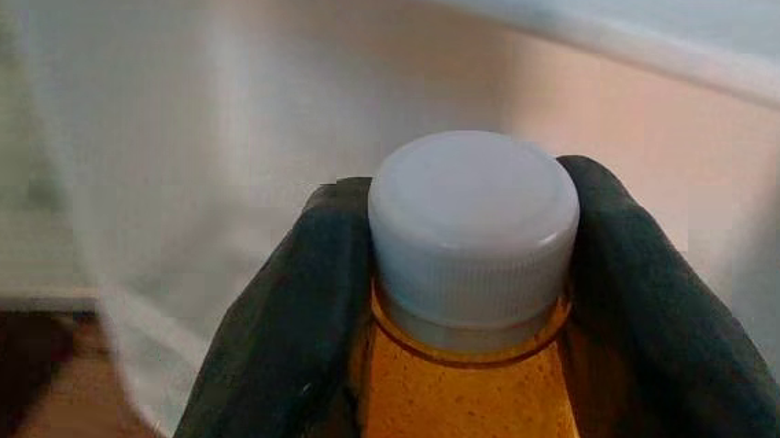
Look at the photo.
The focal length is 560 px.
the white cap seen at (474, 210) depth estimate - 7 cm
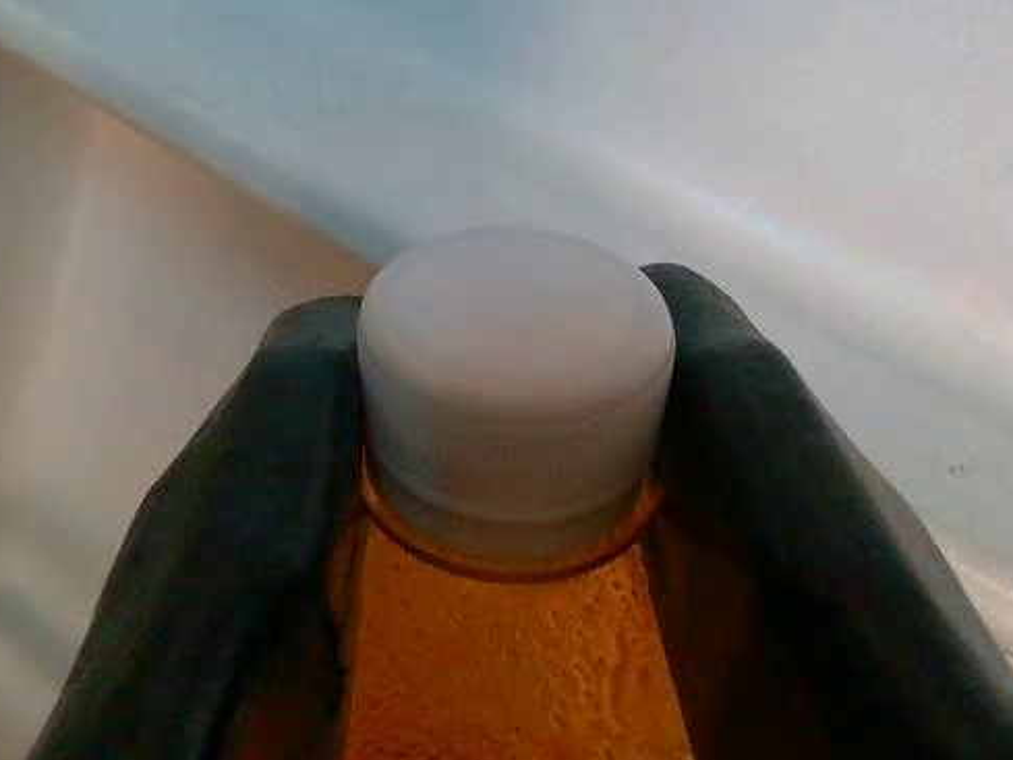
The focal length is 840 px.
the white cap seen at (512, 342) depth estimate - 7 cm
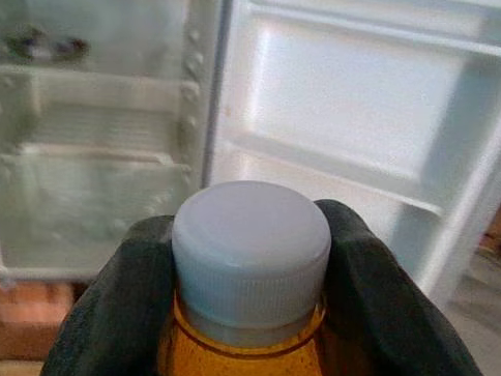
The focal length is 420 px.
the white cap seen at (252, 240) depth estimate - 7 cm
